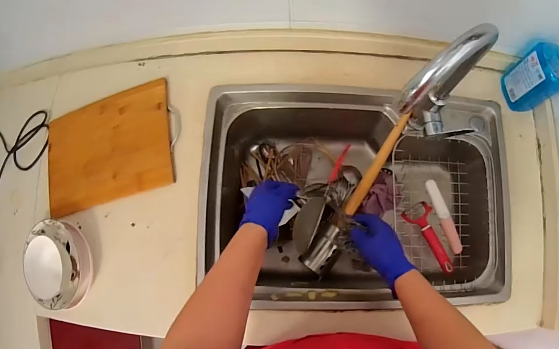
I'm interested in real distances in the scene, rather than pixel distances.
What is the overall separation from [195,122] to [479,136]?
58.6 cm

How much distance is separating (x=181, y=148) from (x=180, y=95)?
0.378ft

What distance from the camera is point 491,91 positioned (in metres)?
0.66

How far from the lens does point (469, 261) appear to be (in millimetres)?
647

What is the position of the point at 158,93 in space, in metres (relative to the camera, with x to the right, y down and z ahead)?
(-0.257, -0.172, 0.691)

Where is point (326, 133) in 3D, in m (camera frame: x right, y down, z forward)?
(0.115, -0.103, 0.865)

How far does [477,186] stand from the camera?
65.2 centimetres

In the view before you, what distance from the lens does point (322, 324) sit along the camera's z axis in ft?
1.80

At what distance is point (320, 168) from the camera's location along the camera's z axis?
825 millimetres

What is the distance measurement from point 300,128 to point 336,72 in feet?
0.68

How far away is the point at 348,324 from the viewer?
0.55 m

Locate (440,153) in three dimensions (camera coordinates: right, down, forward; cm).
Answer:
(35.2, -5.2, 71.2)

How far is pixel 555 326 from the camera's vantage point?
0.49 m

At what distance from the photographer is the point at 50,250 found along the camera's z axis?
559 millimetres

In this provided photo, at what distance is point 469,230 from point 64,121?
3.087 feet

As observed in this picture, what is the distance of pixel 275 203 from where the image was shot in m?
0.51

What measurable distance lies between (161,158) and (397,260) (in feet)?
1.56
